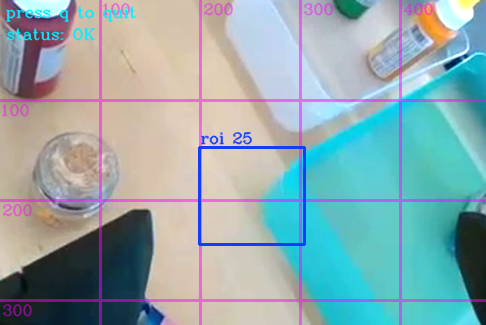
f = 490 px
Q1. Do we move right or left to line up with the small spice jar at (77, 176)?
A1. left

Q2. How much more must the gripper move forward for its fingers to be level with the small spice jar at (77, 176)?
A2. ~121 millimeters

